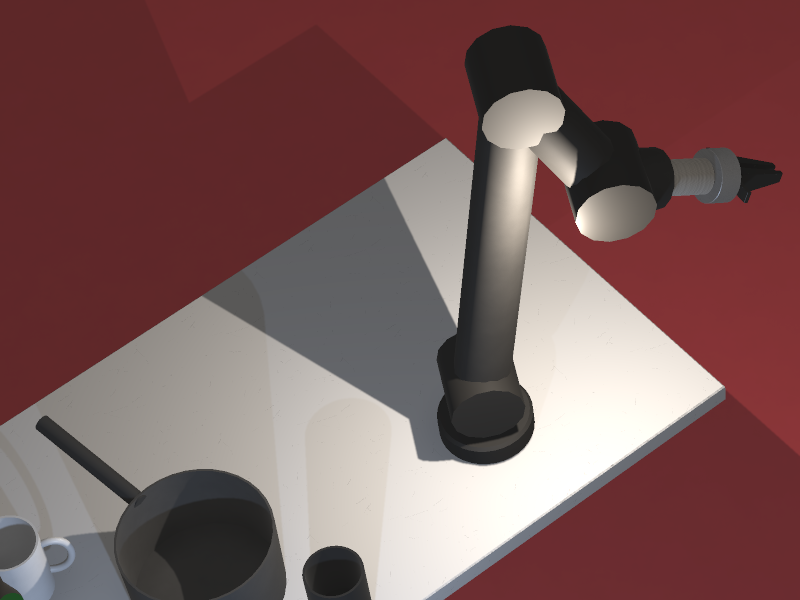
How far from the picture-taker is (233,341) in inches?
146.43

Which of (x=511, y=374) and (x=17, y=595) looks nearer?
(x=17, y=595)

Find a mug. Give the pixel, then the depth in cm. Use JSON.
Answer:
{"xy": [29, 558], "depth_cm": 341.2}

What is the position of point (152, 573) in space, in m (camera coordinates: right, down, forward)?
(-0.312, 0.344, 3.493)

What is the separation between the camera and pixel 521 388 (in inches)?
140.61

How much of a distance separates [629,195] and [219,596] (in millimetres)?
700

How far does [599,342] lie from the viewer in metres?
3.648

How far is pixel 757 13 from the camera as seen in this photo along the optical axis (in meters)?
5.037

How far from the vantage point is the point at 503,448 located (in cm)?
352.2

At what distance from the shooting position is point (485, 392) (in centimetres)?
344.3

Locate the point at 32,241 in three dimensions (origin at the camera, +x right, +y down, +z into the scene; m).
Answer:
(-0.648, -0.103, 4.889)

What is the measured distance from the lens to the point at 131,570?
3.464 metres

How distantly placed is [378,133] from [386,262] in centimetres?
120.7

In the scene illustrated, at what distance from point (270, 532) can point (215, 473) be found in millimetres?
103

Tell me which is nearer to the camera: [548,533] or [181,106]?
[548,533]

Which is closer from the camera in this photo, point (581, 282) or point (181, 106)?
point (581, 282)

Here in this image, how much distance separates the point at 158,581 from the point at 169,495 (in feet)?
0.364

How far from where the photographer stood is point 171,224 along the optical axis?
4877 millimetres
